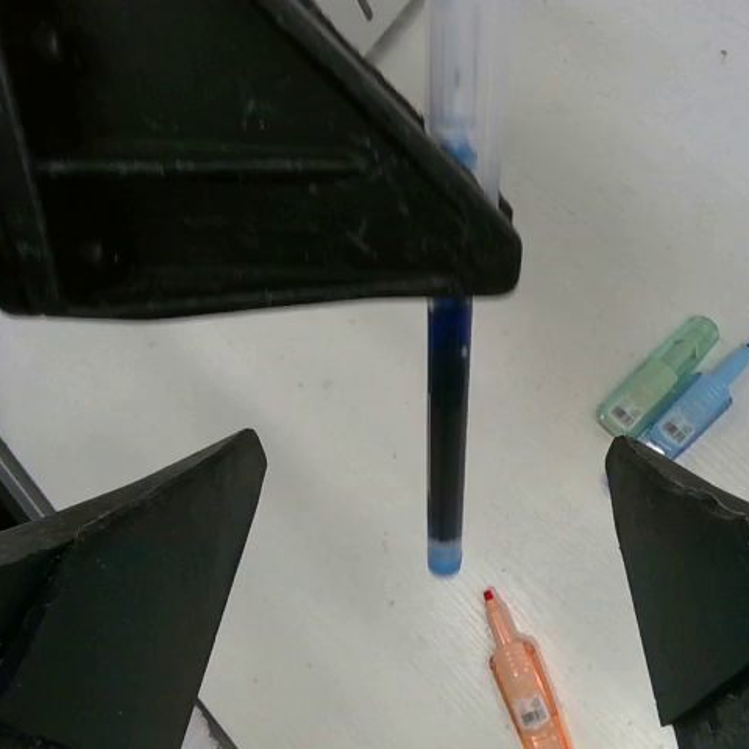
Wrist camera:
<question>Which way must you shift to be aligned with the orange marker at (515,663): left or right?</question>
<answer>Right</answer>
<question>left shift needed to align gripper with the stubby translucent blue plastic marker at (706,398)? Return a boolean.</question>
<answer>False</answer>
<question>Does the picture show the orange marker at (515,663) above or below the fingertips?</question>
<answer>Below</answer>
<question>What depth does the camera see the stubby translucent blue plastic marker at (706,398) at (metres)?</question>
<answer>About 0.340 metres</answer>
